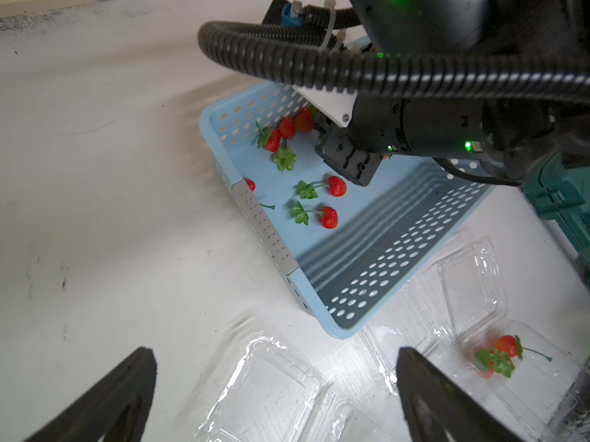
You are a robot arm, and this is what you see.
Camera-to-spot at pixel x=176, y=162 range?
about 264mm
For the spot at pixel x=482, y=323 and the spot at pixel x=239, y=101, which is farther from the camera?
the spot at pixel x=482, y=323
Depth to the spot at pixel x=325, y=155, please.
about 245mm
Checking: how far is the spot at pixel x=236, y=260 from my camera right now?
about 261mm
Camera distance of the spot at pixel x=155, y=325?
about 224mm
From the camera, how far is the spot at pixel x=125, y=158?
about 249mm
